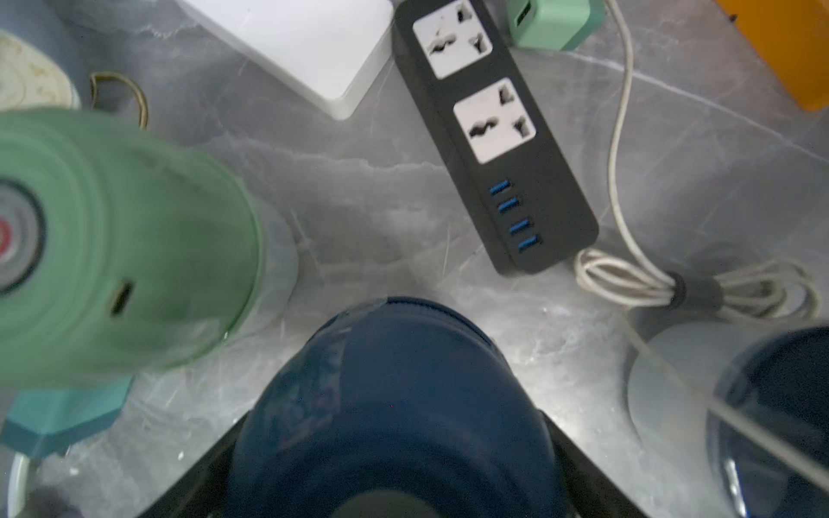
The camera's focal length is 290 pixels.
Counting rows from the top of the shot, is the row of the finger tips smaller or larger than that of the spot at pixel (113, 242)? Larger
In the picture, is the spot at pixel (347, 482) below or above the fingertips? Below
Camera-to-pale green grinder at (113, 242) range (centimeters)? 7.7 cm
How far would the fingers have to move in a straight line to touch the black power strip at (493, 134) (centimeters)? 13.7 cm
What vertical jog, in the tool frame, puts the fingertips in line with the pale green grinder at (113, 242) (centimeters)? 5.7 cm up
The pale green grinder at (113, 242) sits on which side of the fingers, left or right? Left
